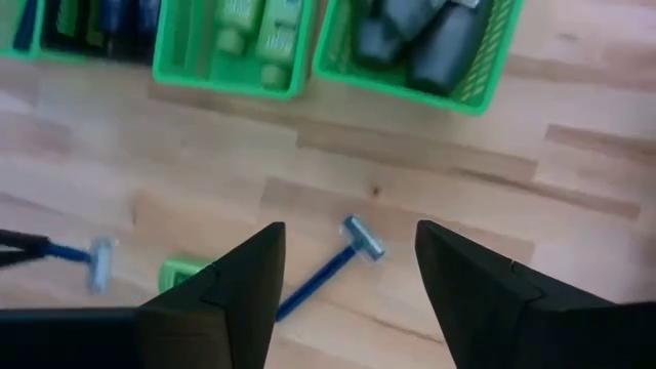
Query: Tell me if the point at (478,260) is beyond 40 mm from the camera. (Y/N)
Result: Y.
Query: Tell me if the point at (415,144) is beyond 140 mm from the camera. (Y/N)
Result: Y.
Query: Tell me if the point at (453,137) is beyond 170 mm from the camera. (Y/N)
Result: Y.
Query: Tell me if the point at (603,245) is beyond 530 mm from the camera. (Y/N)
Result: N.
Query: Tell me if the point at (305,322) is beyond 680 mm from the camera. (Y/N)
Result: N.
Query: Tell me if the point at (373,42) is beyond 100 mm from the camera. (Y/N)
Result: Y.
